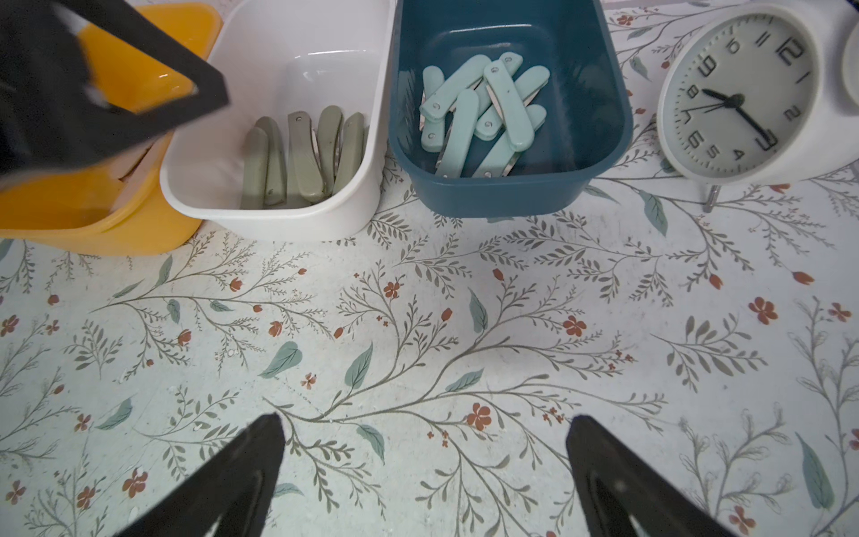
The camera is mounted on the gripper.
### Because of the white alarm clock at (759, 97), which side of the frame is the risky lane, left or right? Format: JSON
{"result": "right"}

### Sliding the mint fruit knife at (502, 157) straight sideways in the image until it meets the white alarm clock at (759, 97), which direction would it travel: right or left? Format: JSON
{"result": "right"}

